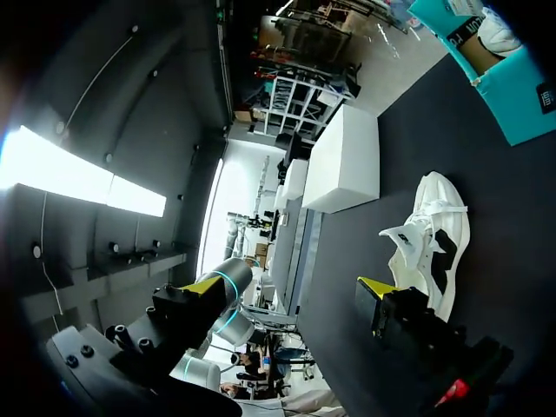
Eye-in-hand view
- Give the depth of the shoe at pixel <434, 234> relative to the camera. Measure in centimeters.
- Approximately 20.5 cm.
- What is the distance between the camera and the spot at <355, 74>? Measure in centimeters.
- Approximately 245.8 cm.
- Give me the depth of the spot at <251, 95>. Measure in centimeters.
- Approximately 287.8 cm.
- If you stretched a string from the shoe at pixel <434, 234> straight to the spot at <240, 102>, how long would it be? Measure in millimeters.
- Approximately 5027 mm.
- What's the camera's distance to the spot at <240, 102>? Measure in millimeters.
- Approximately 3994 mm.
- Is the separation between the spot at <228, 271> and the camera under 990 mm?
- Yes.
